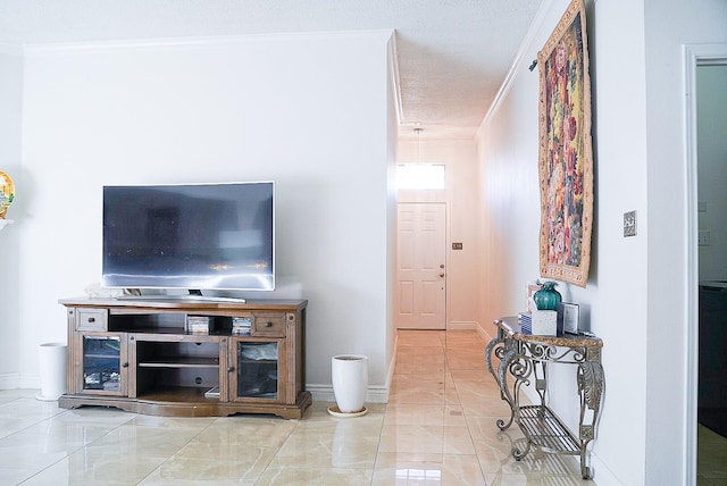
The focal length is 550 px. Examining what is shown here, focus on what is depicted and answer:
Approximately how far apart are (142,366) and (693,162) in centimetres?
352

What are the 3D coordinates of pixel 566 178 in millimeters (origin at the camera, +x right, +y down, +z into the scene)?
(1140, -361, 3084)

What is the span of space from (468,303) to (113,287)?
5126mm

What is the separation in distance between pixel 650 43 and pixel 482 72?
2974 millimetres

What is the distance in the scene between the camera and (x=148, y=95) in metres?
4.36

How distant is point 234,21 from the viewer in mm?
3949

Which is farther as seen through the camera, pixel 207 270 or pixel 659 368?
pixel 207 270

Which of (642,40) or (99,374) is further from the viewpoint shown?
(99,374)

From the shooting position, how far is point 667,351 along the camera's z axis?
214 centimetres

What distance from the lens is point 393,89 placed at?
4980mm

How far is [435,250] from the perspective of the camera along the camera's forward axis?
796cm

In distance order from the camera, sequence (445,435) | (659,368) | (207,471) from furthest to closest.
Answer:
(445,435)
(207,471)
(659,368)

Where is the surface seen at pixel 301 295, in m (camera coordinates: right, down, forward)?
(-0.47, 0.40, 4.14)

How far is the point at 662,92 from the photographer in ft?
7.11

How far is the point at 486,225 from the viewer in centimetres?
686

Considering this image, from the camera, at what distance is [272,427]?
3.52m

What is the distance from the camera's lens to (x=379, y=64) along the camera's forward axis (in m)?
4.12

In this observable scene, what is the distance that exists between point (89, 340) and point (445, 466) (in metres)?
2.64

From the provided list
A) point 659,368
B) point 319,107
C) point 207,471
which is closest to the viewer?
point 659,368

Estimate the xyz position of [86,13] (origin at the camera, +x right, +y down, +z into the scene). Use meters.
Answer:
(-1.94, -1.61, 3.85)

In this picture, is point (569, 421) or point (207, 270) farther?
point (207, 270)

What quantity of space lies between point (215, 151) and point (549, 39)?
8.26 ft

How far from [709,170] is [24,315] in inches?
204
